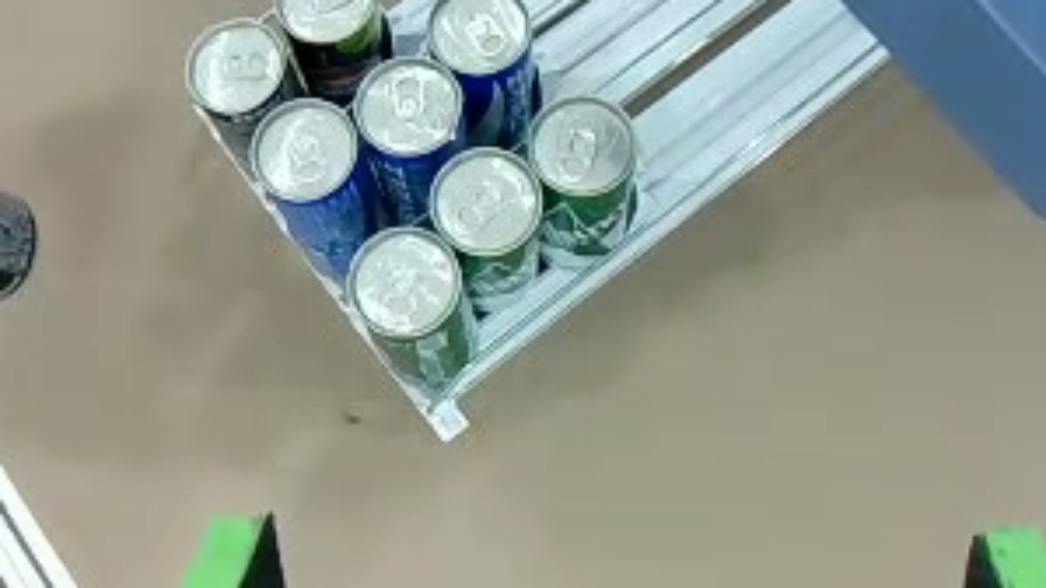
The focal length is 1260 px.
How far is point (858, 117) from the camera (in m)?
0.747
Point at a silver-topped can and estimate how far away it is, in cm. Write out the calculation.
Position in the image: (488, 190)
Opposite edges: (448, 244), (539, 200)
Apparent size = sqrt((539 - 448)^2 + (244 - 200)^2) = 101 px
Physical size: about 4.6 cm
Distance = focal length * physical size / apparent size = 1260 * 4.6 / 101 = 57.4 cm
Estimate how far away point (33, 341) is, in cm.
69.1
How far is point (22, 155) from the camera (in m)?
0.726
